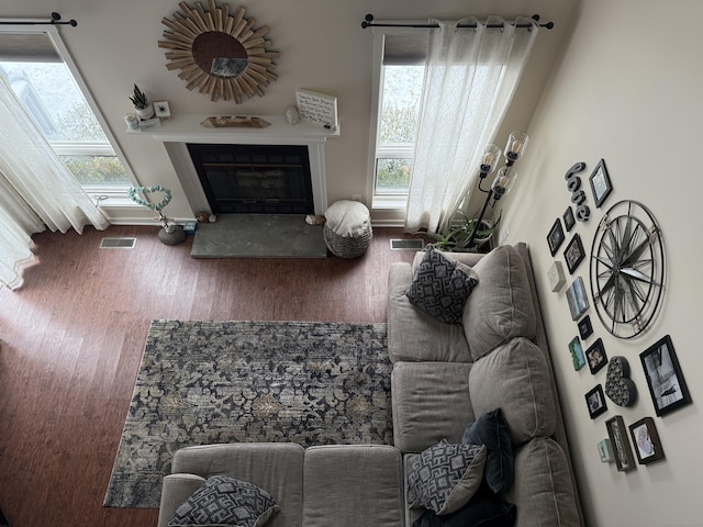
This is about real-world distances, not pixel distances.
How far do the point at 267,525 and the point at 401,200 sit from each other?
2677mm

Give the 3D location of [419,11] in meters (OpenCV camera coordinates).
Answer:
(0.40, -1.47, 2.58)

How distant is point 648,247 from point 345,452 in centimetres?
189

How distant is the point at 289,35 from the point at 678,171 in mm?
2197

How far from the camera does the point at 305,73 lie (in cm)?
293

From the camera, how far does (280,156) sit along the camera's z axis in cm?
356

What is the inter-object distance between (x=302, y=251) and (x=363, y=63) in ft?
5.48

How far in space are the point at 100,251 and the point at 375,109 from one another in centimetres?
271

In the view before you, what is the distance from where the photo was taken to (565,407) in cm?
246

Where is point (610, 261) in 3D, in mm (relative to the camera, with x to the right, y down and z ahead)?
(1209, -8, 2064)

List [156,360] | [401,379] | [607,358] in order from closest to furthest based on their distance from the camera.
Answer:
[607,358] < [401,379] < [156,360]

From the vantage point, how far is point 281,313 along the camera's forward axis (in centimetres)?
359

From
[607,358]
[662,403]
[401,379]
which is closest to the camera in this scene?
[662,403]

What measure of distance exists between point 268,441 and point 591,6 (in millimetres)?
3291

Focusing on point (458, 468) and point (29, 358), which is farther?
point (29, 358)

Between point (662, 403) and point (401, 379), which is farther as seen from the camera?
point (401, 379)

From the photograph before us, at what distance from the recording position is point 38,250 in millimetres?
3869

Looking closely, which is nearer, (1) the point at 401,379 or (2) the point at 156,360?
(1) the point at 401,379

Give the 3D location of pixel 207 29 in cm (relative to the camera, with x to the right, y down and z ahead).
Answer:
(-87, -141, 265)

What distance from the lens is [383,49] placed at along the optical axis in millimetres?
2814

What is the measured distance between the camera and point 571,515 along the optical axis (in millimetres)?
2080

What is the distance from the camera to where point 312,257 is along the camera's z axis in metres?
3.89

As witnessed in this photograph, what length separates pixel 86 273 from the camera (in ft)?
12.4
